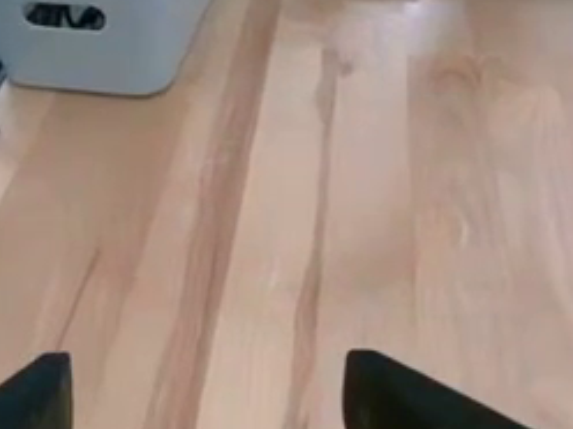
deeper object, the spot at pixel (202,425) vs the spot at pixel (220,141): the spot at pixel (220,141)
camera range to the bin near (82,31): 46.3 cm
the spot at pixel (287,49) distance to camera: 55.4 cm
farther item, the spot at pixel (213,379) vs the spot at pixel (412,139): the spot at pixel (412,139)
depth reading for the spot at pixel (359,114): 49.7 cm
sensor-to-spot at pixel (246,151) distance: 46.3 cm
